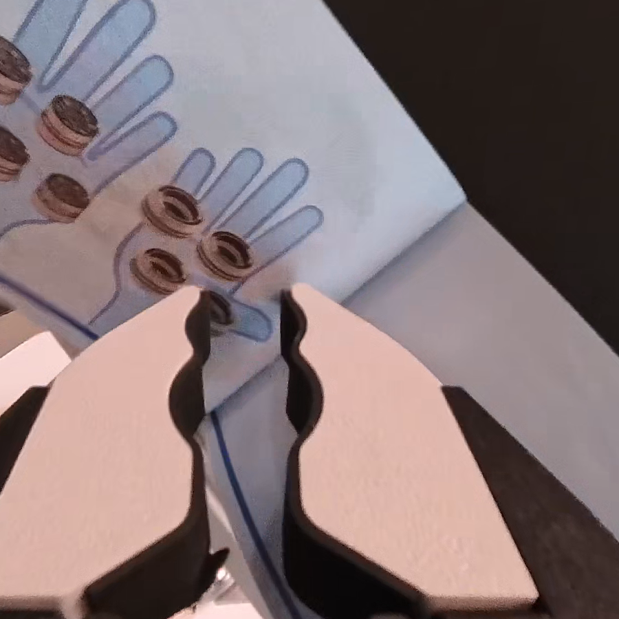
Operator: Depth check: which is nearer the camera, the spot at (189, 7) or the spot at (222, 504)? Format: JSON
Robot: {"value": "spot at (189, 7)"}
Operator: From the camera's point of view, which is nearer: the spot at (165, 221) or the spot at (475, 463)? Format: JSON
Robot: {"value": "spot at (475, 463)"}
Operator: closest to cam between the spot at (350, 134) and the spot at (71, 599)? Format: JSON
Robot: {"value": "spot at (71, 599)"}
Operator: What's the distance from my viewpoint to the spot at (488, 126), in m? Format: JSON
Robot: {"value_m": 0.146}
